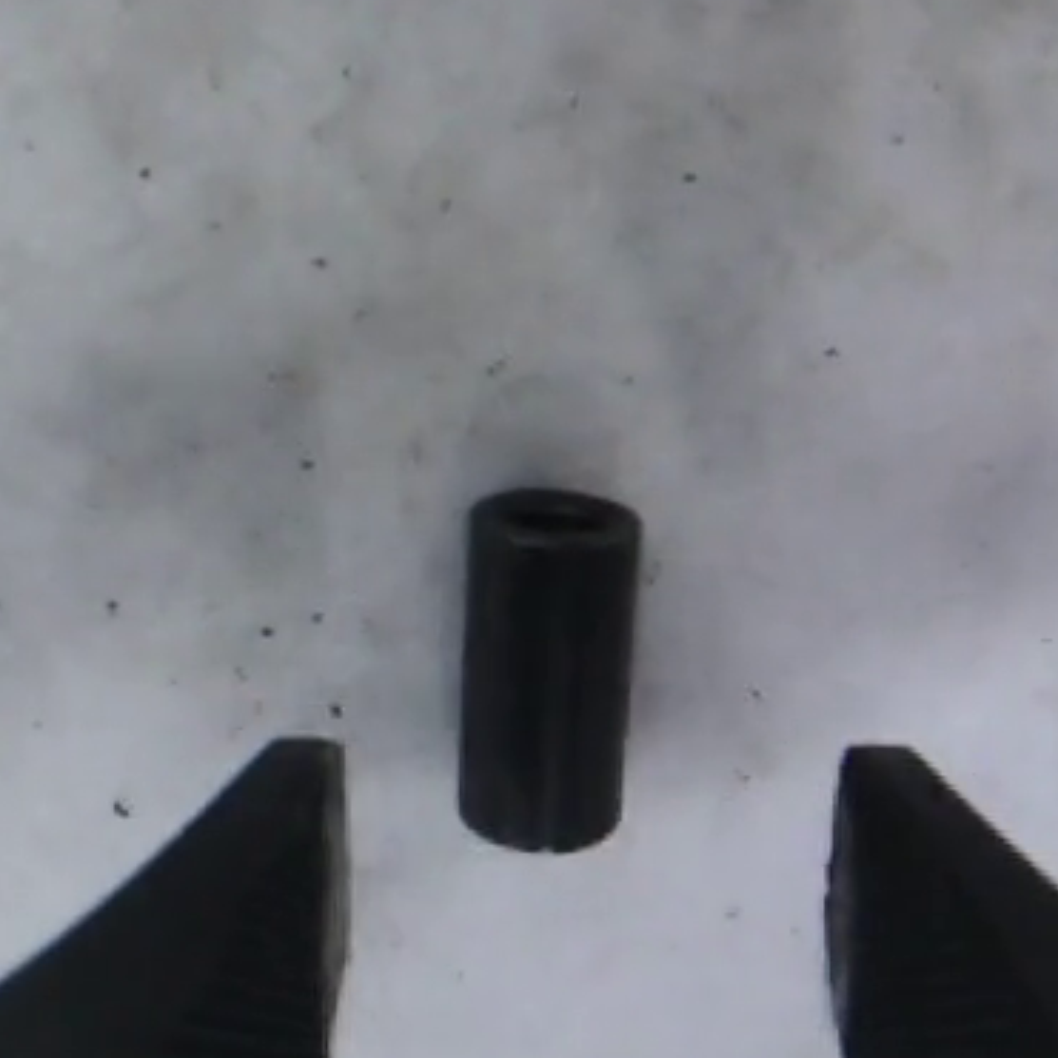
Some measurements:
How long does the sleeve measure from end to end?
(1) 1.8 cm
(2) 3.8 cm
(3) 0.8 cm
2
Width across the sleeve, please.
1.8 cm
